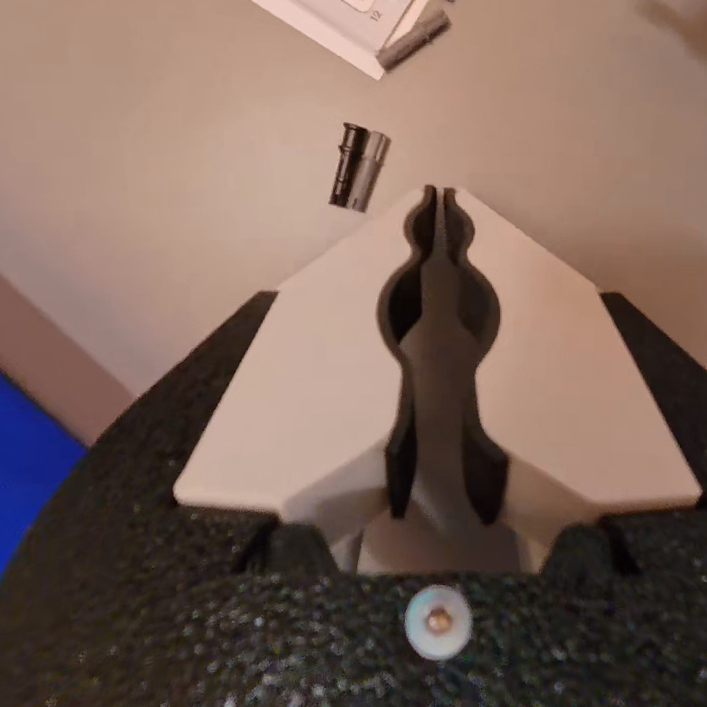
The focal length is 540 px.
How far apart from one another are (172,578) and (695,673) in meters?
0.05

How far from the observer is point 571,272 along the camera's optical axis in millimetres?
95

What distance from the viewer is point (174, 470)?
2.99 inches

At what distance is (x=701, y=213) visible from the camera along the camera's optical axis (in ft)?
0.45

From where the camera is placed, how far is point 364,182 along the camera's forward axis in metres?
0.15

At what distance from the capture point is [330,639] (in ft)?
0.18

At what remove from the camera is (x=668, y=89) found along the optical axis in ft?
0.43

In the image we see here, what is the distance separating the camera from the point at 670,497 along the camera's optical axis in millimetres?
64

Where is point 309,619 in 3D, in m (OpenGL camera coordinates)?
(-0.003, -0.023, -0.057)

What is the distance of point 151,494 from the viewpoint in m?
0.07

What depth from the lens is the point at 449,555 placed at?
0.17 m

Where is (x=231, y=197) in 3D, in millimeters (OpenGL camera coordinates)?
(-35, 48, -164)

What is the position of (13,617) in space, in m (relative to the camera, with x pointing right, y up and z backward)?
(-0.032, -0.024, -0.066)
